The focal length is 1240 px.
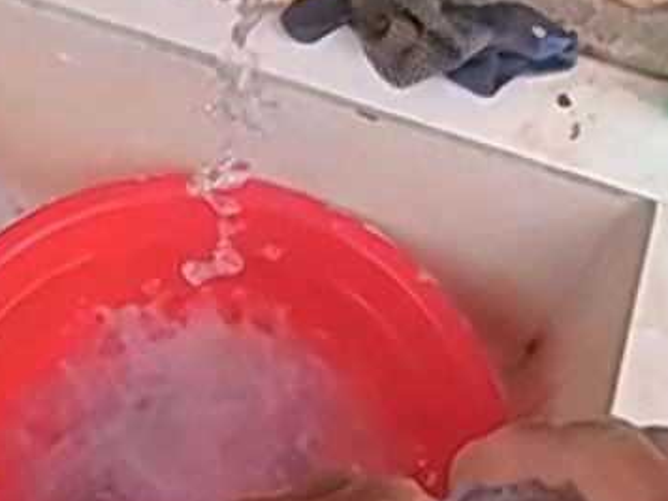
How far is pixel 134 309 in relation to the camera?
2.282 ft

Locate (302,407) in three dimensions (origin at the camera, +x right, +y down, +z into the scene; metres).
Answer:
(-0.018, 0.089, 0.695)

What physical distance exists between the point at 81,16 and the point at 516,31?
0.211 metres

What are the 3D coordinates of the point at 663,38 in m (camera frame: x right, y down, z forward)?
(0.155, -0.100, 0.623)

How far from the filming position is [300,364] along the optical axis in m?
0.698

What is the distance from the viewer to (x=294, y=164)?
2.121 ft

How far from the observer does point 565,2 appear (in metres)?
0.617

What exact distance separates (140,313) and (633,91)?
0.934ft

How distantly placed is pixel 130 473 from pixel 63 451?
0.129 ft

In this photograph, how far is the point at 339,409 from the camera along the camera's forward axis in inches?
27.67

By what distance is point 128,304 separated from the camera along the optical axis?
2.277 feet

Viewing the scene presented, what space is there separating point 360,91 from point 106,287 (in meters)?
0.183

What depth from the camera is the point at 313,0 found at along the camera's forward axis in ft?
2.086

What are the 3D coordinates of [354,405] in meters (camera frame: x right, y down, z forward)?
(0.012, 0.089, 0.706)

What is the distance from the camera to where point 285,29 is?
60.9 centimetres

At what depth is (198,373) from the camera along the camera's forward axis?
0.689 meters

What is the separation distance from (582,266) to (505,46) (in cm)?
12.4

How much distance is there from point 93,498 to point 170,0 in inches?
10.39
